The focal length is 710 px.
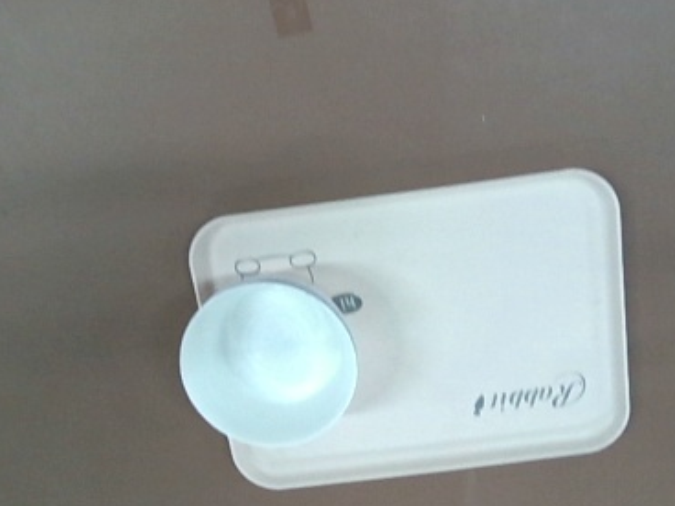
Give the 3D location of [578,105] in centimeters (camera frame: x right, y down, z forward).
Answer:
(16.4, -10.0, 47.5)

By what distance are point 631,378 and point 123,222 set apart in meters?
0.393

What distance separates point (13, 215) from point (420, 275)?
11.66 inches

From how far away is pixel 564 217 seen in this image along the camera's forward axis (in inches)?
19.41

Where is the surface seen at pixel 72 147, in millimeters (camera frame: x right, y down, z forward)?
(-184, -74, 505)

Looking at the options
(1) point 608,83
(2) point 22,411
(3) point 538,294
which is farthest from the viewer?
(2) point 22,411

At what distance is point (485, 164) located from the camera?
0.490 meters

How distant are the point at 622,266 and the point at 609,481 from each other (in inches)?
6.95

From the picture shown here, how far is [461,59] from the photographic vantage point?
0.473 m

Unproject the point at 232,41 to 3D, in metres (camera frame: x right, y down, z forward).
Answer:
(-0.070, -0.141, 0.479)

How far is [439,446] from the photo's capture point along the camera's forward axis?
0.546 meters

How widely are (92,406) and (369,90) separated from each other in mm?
320

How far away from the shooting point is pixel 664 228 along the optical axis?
1.619 ft

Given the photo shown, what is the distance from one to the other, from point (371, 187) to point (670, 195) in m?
0.210

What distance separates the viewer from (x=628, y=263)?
0.502 m

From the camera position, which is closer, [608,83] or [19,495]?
[608,83]

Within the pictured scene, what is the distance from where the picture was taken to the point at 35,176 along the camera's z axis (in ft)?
1.680

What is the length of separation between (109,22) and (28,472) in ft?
1.165

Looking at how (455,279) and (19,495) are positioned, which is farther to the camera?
(19,495)

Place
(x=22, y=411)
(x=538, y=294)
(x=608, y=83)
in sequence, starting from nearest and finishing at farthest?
(x=608, y=83) → (x=538, y=294) → (x=22, y=411)

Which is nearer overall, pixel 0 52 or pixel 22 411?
pixel 0 52

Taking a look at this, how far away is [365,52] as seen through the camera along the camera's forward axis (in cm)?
47.5

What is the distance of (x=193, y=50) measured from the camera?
1.582 ft
